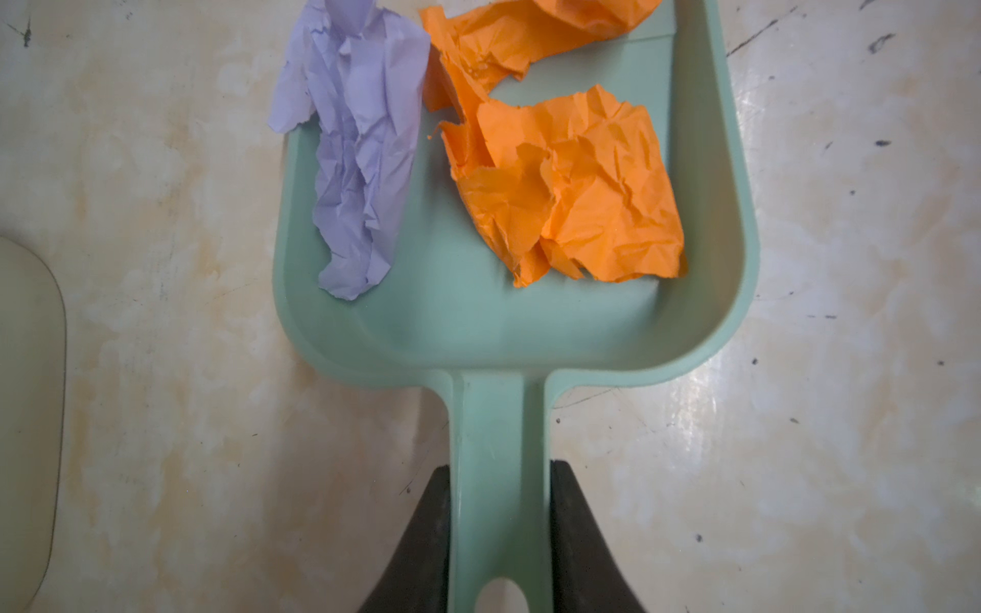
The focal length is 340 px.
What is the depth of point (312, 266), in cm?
11.4
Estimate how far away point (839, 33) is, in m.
0.115
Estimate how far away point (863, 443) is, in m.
0.111
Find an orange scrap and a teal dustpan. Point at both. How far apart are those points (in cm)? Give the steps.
Orange scrap: at (557, 167), depth ≈ 10.8 cm
Teal dustpan: at (498, 346), depth ≈ 12.2 cm
Offset in the image plane ≈ 5.7 cm
Depth offset = 12.2 - 10.8 = 1.4 cm
Distance = √(offset in the image plane² + depth offset²) = √(5.7² + 1.4²) = 5.9 cm
